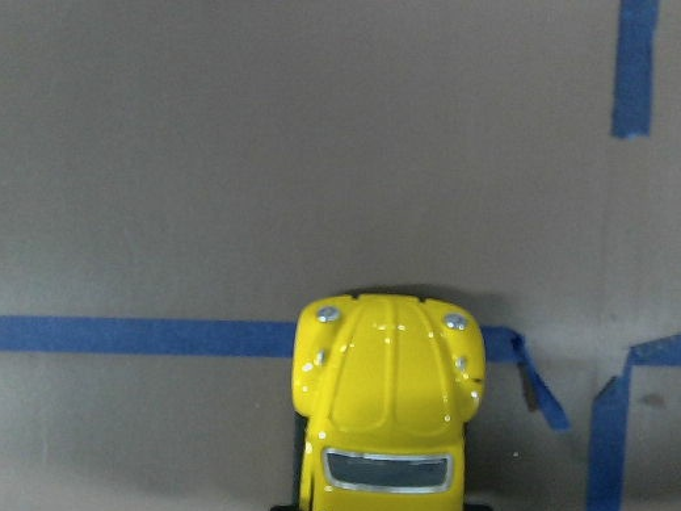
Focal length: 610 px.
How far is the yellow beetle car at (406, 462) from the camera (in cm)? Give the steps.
Real size ≈ 3.8 cm
Edge pixels: (302, 462), (463, 462)
Size in pixels = 463 − 302 = 161 px
Distance from the camera = focal length × real size / size in pixels = 610 × 3.8 / 161 = 14.4 cm
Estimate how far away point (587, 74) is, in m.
0.163
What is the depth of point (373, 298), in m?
0.154
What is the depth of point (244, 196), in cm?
16.8
